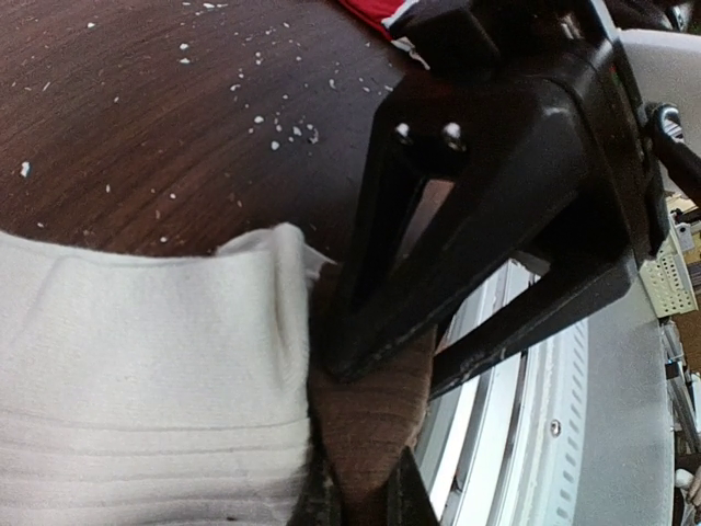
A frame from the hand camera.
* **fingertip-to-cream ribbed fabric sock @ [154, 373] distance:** 60 mm.
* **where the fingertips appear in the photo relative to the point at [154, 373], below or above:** Below.
